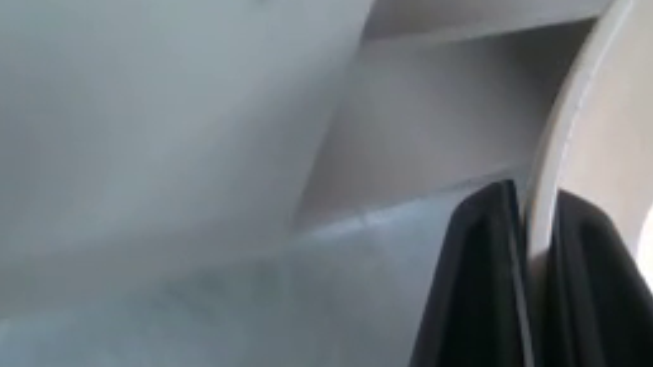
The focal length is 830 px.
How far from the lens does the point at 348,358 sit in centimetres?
85.9

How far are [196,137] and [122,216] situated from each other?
116 mm

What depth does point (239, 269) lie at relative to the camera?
875 millimetres

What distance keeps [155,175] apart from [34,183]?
74mm

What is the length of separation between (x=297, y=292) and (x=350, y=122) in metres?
0.19

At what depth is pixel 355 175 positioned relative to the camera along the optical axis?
83.2cm

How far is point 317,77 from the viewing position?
19.46 inches

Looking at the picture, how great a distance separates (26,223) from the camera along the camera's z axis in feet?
1.84

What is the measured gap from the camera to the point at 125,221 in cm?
61.0

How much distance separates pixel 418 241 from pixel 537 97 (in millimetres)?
209

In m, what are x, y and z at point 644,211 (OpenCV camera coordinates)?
(0.070, 0.006, 0.174)

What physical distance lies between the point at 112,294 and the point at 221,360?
0.12m

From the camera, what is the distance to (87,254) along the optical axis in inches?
25.80

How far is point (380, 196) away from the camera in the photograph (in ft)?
2.74

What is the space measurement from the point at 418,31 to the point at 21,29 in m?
0.26

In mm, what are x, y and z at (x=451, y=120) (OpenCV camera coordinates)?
(135, -66, 872)

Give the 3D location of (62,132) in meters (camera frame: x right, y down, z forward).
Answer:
(-0.135, -0.025, 0.464)

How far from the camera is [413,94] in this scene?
0.87 metres
